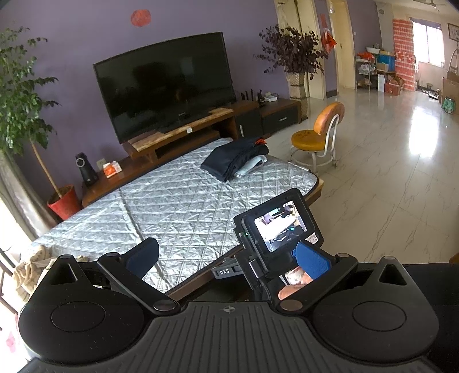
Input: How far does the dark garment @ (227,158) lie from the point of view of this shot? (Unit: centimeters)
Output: 82.4
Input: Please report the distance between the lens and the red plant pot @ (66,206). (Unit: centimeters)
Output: 115.7
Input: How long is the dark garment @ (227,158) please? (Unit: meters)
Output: 0.246
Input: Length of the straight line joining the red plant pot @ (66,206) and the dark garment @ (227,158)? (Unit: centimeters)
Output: 117.6
